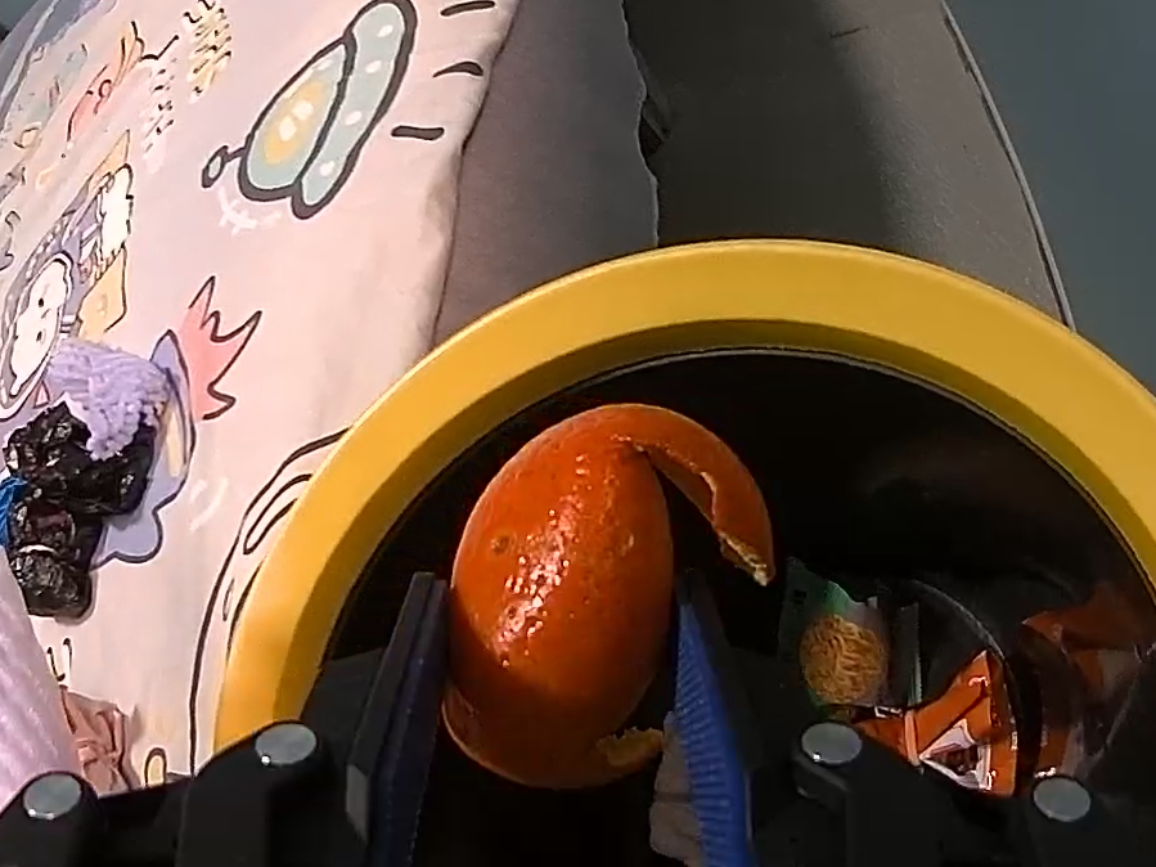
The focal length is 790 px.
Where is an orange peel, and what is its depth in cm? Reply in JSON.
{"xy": [562, 587], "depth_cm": 10.9}
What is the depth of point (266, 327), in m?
0.38
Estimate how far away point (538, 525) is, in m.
0.12
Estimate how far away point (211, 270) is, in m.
0.43
